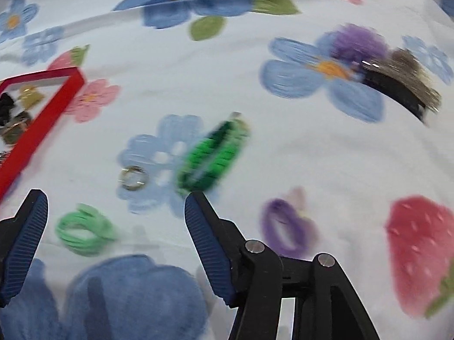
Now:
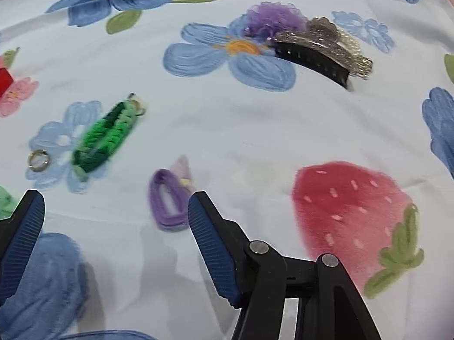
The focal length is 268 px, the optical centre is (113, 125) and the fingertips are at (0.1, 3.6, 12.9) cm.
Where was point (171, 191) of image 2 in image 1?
[288, 222]
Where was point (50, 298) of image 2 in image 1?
[163, 334]
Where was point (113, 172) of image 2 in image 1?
[225, 199]
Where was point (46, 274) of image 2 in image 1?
[160, 311]
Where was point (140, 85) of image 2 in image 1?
[240, 102]
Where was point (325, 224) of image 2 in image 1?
[407, 255]
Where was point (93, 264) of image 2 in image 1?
[212, 300]
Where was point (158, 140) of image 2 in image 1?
[268, 166]
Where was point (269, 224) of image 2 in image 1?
[368, 256]
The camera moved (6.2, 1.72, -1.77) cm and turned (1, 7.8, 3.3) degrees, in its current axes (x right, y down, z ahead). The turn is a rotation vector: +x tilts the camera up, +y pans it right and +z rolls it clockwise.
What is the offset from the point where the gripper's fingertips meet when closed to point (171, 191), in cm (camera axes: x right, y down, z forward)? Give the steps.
Match in image 1: (288, 222)
Lens distortion: too large to triangulate
Depth: about 17.6 cm
Right of the camera: about 4.0 cm
Down from the camera: about 4.6 cm
From the fingertips = (right, down, depth) - fingertips = (4.0, 4.6, 17.6) - (0.1, 3.6, 12.9) = (3.9, 1.0, 4.7) cm
Would the fingertips close on that exact spot? no
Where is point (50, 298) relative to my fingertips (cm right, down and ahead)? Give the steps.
Match in image 1: (163, 334)
Lens distortion: too large to triangulate
Depth: about 14.1 cm
Right of the camera: about -4.0 cm
Down from the camera: about 11.1 cm
From the fingertips = (right, down, depth) - fingertips = (-4.0, 11.1, 14.1) - (0.1, 3.6, 12.9) = (-4.1, 7.5, 1.2) cm
Would the fingertips close on that exact spot? no
